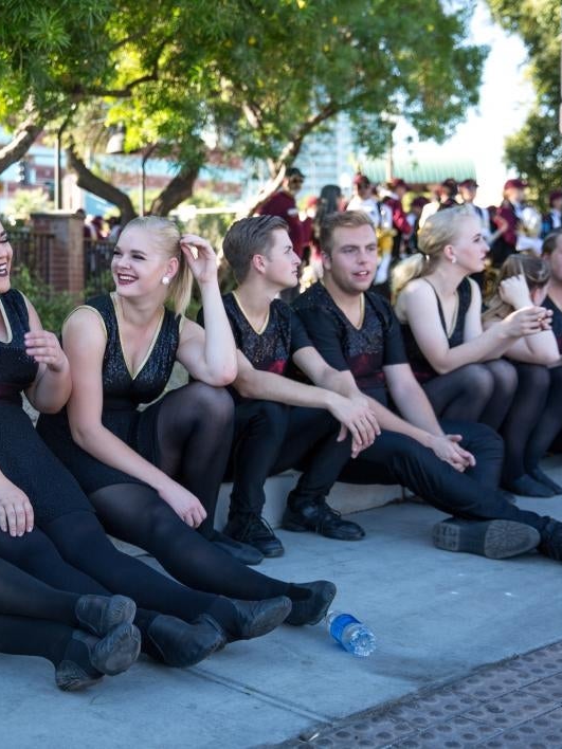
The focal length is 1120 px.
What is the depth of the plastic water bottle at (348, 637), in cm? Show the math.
Endpoints: (328, 616), (373, 651)
Physical size ≈ 18.5 cm
Apparent size = √((373 − 328)² + (651 − 616)²) = 57 px
Depth = focal length × physical size ÷ apparent size = 1120 × 18.5 ÷ 57 = 363.5 cm
